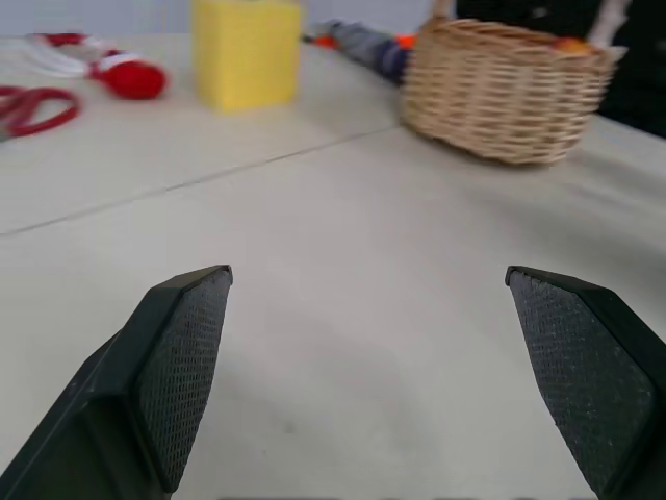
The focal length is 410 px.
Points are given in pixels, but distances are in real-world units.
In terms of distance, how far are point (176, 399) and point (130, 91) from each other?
40.3 centimetres

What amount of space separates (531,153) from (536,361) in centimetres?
35.0

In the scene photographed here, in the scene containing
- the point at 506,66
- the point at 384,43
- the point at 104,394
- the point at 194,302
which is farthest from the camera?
the point at 384,43

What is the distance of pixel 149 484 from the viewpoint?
64 mm

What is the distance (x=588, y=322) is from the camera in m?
0.071

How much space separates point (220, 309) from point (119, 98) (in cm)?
39.4

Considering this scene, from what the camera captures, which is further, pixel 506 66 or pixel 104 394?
pixel 506 66

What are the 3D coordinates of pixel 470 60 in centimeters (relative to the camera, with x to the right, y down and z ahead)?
(12.3, -16.9, 36.4)

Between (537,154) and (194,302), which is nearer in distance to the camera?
(194,302)

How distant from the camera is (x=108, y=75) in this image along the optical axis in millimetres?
388

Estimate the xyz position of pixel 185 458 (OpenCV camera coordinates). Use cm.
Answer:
(-2.6, 3.7, 7.2)

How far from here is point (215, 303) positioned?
3.60 inches

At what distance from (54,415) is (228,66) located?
15.24 inches

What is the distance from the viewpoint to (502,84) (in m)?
0.361

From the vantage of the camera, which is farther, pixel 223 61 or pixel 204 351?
pixel 223 61

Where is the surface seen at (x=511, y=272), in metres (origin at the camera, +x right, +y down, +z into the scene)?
(0.044, 0.005, 0.102)

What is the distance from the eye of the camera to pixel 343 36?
0.632 meters

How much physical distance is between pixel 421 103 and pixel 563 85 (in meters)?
0.125

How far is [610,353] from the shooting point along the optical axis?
0.213ft

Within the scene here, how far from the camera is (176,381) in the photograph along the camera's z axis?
6.9cm

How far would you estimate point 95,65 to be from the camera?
1.424 ft

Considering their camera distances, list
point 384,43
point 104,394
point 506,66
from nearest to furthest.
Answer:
point 104,394 < point 506,66 < point 384,43
